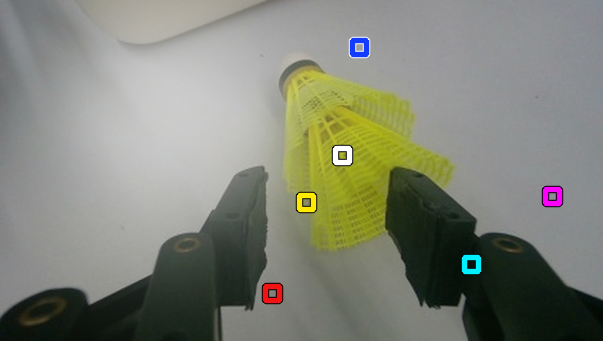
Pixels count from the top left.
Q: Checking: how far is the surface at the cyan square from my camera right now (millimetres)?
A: 68
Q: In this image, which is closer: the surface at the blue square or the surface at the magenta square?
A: surface at the magenta square
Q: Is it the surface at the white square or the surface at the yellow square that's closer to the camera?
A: surface at the white square
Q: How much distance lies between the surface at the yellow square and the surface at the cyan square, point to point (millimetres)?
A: 103
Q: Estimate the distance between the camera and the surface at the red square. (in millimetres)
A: 147
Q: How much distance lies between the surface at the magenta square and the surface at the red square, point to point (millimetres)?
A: 161
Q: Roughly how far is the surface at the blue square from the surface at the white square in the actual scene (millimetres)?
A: 107
